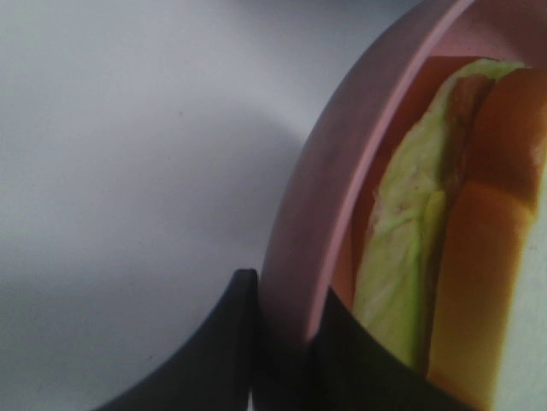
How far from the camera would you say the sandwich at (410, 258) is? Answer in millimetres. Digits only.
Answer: 116
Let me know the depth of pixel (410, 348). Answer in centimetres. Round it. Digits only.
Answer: 12
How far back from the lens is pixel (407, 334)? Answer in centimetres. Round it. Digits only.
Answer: 12
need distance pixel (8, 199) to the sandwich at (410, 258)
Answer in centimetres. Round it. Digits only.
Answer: 18
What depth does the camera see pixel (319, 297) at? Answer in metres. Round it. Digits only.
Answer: 0.08
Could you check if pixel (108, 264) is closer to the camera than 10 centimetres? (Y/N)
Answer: N
